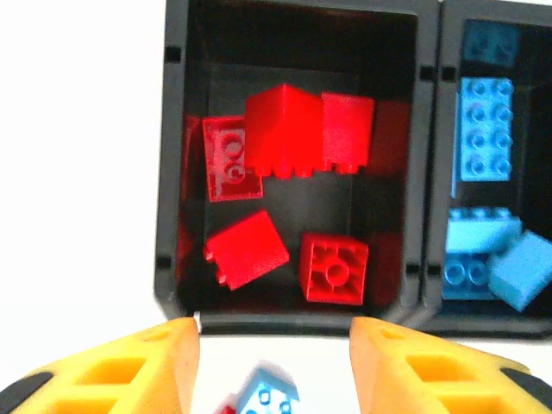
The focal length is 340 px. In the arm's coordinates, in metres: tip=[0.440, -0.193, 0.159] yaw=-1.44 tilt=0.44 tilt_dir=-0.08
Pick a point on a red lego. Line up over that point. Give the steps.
Red lego: pixel (246, 250)
Where the gripper would land: (254, 265)
Gap right in the picture ≈ -0.005 m
Gap up in the picture ≈ 0.009 m
Picture right, in the arm's axes = (cos(yaw), sin(yaw)) = (cos(-1.44), sin(-1.44)) = (0.130, -0.991)
Picture up, in the arm's axes = (-sin(yaw), cos(yaw)) = (0.991, 0.130)
Move = gap right × picture right + gap up × picture up = -0.005 × (0.130, -0.991) + 0.009 × (0.991, 0.130) = (0.008, 0.006) m
Goal = tip + move = (0.440, -0.193) + (0.008, 0.006) = (0.448, -0.187) m
Distance to move = √(0.008² + 0.006²) = 0.010 m
Lined up to begin with (within 0.02 m)? 0.010 < 0.02, so yes
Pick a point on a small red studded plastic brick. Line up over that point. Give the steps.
Small red studded plastic brick: pixel (230, 181)
Where the gripper would land: (254, 265)
Gap right in the picture ≈ -0.014 m
Gap up in the picture ≈ 0.048 m
Picture right, in the arm's axes = (cos(yaw), sin(yaw)) = (cos(-1.44), sin(-1.44)) = (0.130, -0.991)
Picture up, in the arm's axes = (-sin(yaw), cos(yaw)) = (0.991, 0.130)
Move = gap right × picture right + gap up × picture up = -0.014 × (0.130, -0.991) + 0.048 × (0.991, 0.130) = (0.046, 0.020) m
Goal = tip + move = (0.440, -0.193) + (0.046, 0.020) = (0.486, -0.173) m
Distance to move = √(0.046² + 0.020²) = 0.050 m
Lined up to begin with (within 0.02 m)? 0.050 ≥ 0.02, so no
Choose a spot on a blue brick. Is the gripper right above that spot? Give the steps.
Blue brick: pixel (520, 273)
Where the gripper would land: (254, 265)
Gap right in the picture ≈ 0.146 m
Gap up in the picture ≈ -0.004 m
Picture right, in the arm's axes = (cos(yaw), sin(yaw)) = (cos(-1.44), sin(-1.44)) = (0.130, -0.991)
Picture up, in the arm's axes = (-sin(yaw), cos(yaw)) = (0.991, 0.130)
Move = gap right × picture right + gap up × picture up = 0.146 × (0.130, -0.991) + (-0.004) × (0.991, 0.130) = (0.015, -0.145) m
Goal = tip + move = (0.440, -0.193) + (0.015, -0.145) = (0.455, -0.338) m
Distance to move = √(0.015² + (-0.145)²) = 0.146 m
Lined up (within 0.02 m)? 0.146 ≥ 0.02, so no
